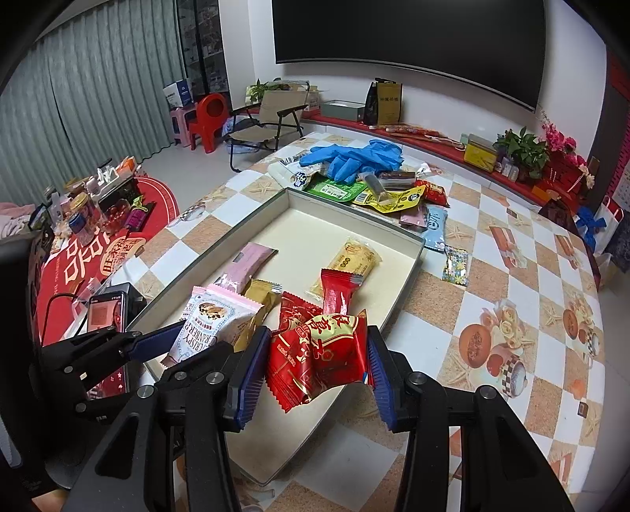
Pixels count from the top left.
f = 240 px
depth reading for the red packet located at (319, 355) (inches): 4
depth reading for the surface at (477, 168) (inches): 38
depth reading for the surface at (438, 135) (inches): 47
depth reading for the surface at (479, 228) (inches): 12
